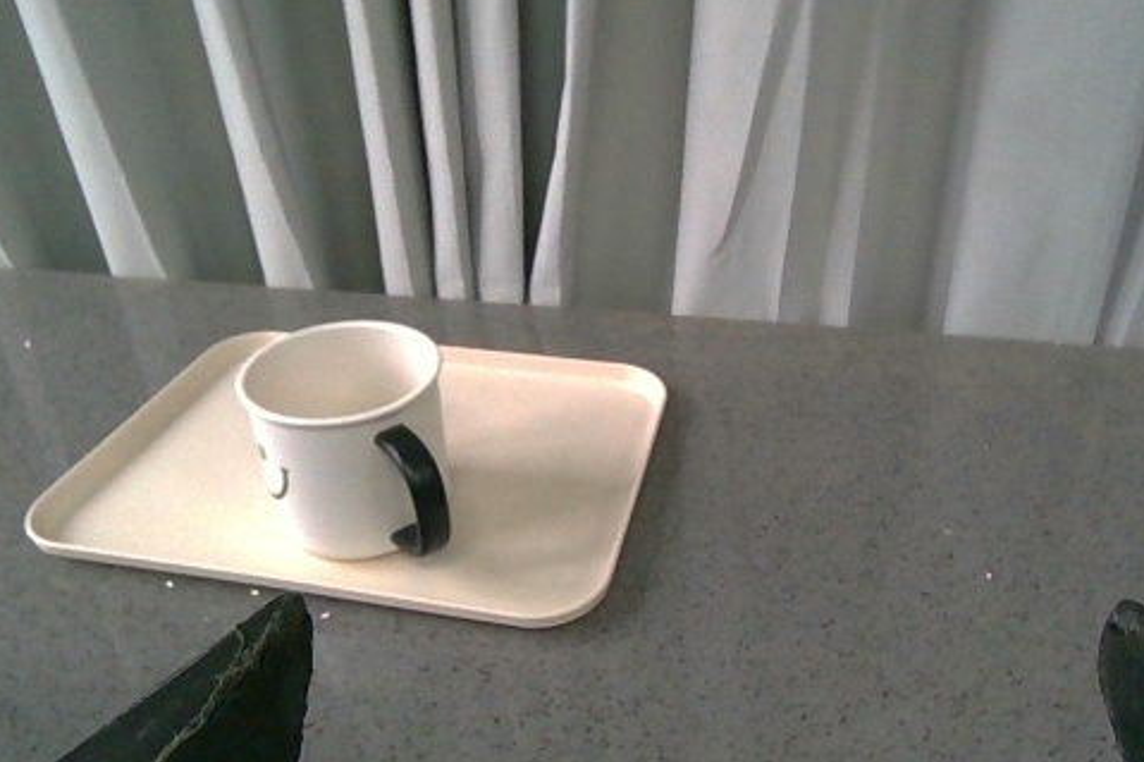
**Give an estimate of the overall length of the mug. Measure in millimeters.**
122

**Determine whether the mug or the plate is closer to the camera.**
mug

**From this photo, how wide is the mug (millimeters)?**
84

